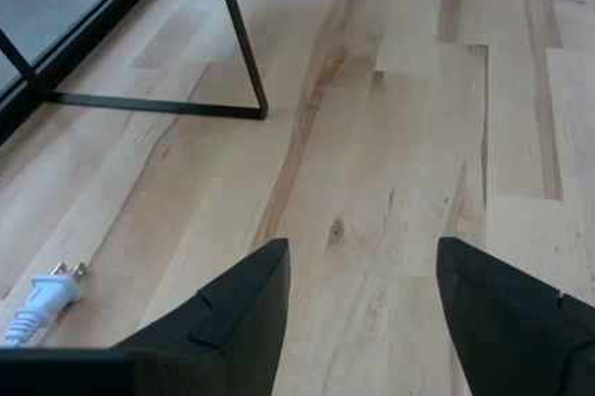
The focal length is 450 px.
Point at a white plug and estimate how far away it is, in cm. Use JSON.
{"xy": [57, 290], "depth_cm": 23.4}
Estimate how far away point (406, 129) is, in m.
0.31
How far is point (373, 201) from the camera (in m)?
0.27
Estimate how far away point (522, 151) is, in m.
0.29
